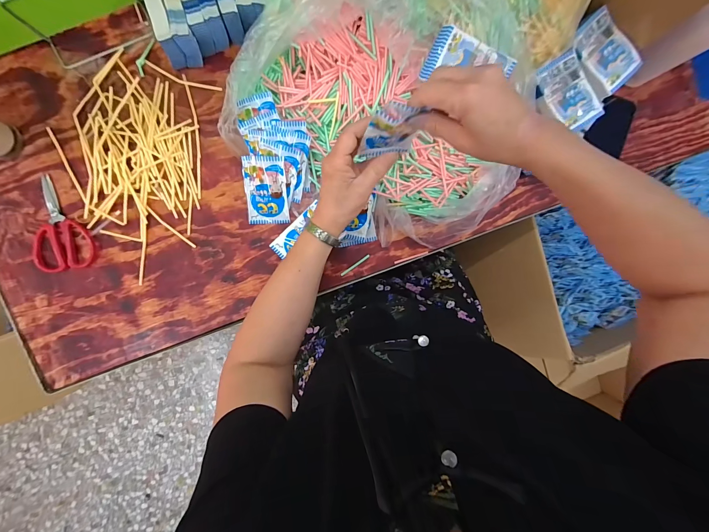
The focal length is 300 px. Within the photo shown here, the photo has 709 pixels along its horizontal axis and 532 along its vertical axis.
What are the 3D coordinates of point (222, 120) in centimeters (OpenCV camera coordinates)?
(-18.4, -20.4, 42.3)

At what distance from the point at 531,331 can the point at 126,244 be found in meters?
0.83

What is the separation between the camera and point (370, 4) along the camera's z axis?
0.36 m

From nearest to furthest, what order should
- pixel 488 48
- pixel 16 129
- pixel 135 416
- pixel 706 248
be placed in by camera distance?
pixel 706 248 → pixel 488 48 → pixel 16 129 → pixel 135 416

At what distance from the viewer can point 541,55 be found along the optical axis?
0.42 m

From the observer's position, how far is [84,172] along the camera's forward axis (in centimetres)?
46.1

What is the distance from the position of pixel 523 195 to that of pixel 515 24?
250 millimetres

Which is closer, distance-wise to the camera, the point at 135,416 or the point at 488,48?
the point at 488,48

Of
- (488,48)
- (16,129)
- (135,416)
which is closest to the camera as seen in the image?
(488,48)

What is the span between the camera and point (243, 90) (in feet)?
1.40

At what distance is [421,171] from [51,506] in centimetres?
166.8

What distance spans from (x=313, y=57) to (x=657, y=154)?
2.130 ft

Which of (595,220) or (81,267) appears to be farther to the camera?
(81,267)

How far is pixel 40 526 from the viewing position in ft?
3.54

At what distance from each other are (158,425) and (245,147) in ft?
3.71

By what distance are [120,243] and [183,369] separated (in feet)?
2.58

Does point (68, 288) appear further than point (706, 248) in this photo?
Yes

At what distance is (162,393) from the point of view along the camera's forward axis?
109.0 cm

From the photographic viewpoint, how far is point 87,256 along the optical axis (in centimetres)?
47.1

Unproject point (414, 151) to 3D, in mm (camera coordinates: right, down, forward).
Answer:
(94, -178, 470)

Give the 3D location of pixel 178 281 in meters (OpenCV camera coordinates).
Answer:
(-0.285, 0.025, 0.490)

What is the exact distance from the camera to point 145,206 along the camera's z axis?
1.537 ft

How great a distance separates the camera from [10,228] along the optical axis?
18.06 inches
